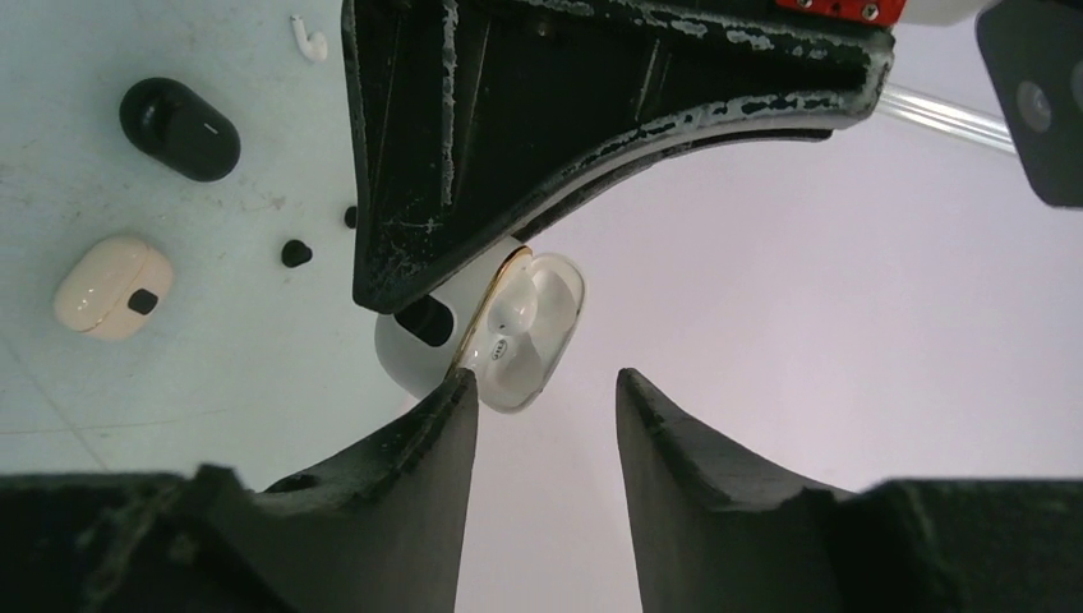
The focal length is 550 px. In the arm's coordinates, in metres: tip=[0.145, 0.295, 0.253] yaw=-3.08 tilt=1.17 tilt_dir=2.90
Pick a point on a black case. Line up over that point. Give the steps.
Black case: at (179, 128)
Going straight down, the gripper lands at: (499, 354)
Error right in the image ≈ 0.060 m (as if seen from straight overhead; perspective puts the point's pixel left of the landing spot)
Error up in the image ≈ -0.065 m (as if seen from straight overhead; perspective puts the point's pixel above the landing spot)
Image right, in the arm's axes = (cos(yaw), sin(yaw)) = (cos(-3.08), sin(-3.08)) = (-0.998, -0.062)
Image up, in the arm's axes = (-sin(yaw), cos(yaw)) = (0.062, -0.998)
Move = error right × image right + error up × image up = 0.060 × (-0.998, -0.062) + (-0.065) × (0.062, -0.998) = (-0.064, 0.061) m
Target = tip + move = (0.145, 0.295) + (-0.064, 0.061) = (0.081, 0.356) m
Distance to move = √((-0.064)² + 0.061²) = 0.088 m
Lined up before the move (within 0.02 m)? 0.088 ≥ 0.02, so no
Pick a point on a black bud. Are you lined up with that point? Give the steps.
Black bud: at (296, 253)
Going straight down, the gripper lands at: (499, 354)
Error right in the image ≈ 0.070 m (as if seen from straight overhead; perspective puts the point's pixel left of the landing spot)
Error up in the image ≈ -0.220 m (as if seen from straight overhead; perspective puts the point's pixel above the landing spot)
Image right, in the arm's axes = (cos(yaw), sin(yaw)) = (cos(-3.08), sin(-3.08)) = (-0.998, -0.062)
Image up, in the arm's axes = (-sin(yaw), cos(yaw)) = (0.062, -0.998)
Move = error right × image right + error up × image up = 0.070 × (-0.998, -0.062) + (-0.220) × (0.062, -0.998) = (-0.084, 0.215) m
Target = tip + move = (0.145, 0.295) + (-0.084, 0.215) = (0.061, 0.510) m
Distance to move = √((-0.084)² + 0.215²) = 0.231 m
Lined up (within 0.02 m)? 0.231 ≥ 0.02, so no
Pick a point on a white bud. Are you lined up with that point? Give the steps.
White bud: at (304, 38)
Going straight down, the gripper lands at: (499, 354)
Error right in the image ≈ 0.172 m (as if seen from straight overhead; perspective puts the point's pixel left of the landing spot)
Error up in the image ≈ -0.108 m (as if seen from straight overhead; perspective puts the point's pixel above the landing spot)
Image right, in the arm's axes = (cos(yaw), sin(yaw)) = (cos(-3.08), sin(-3.08)) = (-0.998, -0.062)
Image up, in the arm's axes = (-sin(yaw), cos(yaw)) = (0.062, -0.998)
Move = error right × image right + error up × image up = 0.172 × (-0.998, -0.062) + (-0.108) × (0.062, -0.998) = (-0.178, 0.097) m
Target = tip + move = (0.145, 0.295) + (-0.178, 0.097) = (-0.033, 0.392) m
Distance to move = √((-0.178)² + 0.097²) = 0.203 m
Lined up (within 0.02 m)? 0.203 ≥ 0.02, so no
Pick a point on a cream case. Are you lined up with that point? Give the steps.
Cream case: at (113, 286)
Going straight down, the gripper lands at: (499, 354)
Error right in the image ≈ -0.020 m
Error up in the image ≈ -0.095 m (as if seen from straight overhead; perspective puts the point's pixel above the landing spot)
Image right, in the arm's axes = (cos(yaw), sin(yaw)) = (cos(-3.08), sin(-3.08)) = (-0.998, -0.062)
Image up, in the arm's axes = (-sin(yaw), cos(yaw)) = (0.062, -0.998)
Move = error right × image right + error up × image up = -0.020 × (-0.998, -0.062) + (-0.095) × (0.062, -0.998) = (0.014, 0.096) m
Target = tip + move = (0.145, 0.295) + (0.014, 0.096) = (0.159, 0.391) m
Distance to move = √(0.014² + 0.096²) = 0.097 m
Lined up (within 0.02 m)? 0.097 ≥ 0.02, so no
